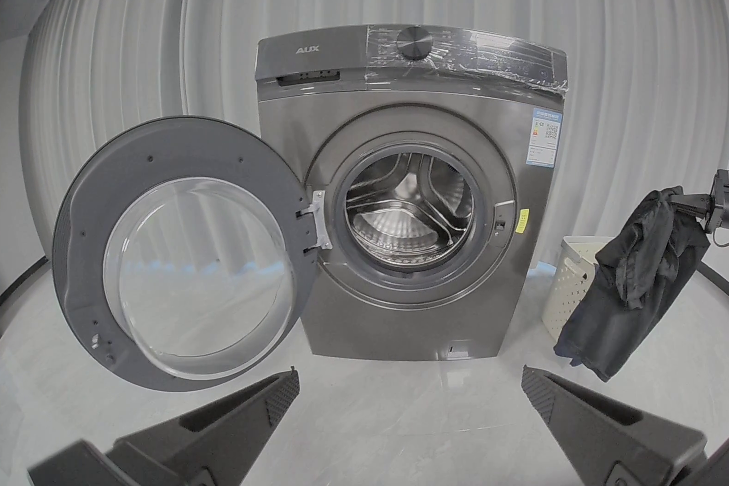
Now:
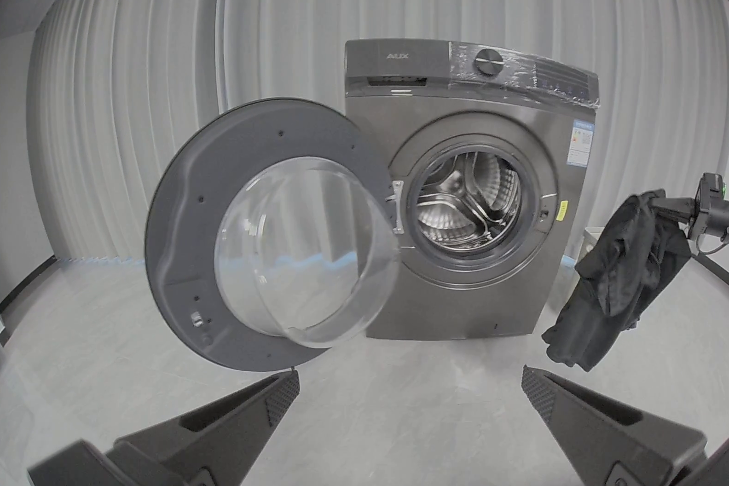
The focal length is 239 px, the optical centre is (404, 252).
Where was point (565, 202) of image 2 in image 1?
[526, 211]
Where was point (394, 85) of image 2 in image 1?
[307, 83]
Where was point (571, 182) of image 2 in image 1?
[532, 186]
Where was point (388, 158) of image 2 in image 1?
[307, 163]
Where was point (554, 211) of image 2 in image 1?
[512, 221]
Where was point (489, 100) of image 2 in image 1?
[422, 90]
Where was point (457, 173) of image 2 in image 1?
[412, 176]
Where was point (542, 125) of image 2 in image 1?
[492, 117]
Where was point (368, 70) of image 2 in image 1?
[278, 68]
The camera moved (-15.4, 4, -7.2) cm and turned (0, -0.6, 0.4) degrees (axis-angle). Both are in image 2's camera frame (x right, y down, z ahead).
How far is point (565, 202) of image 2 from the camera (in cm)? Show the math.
Match in image 1: (526, 211)
Lens distortion: too large to triangulate
Depth by eye ≈ 54.6 cm
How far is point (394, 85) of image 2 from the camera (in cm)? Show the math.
Match in image 1: (307, 83)
Lens distortion: too large to triangulate
Depth by eye ≈ 43.1 cm
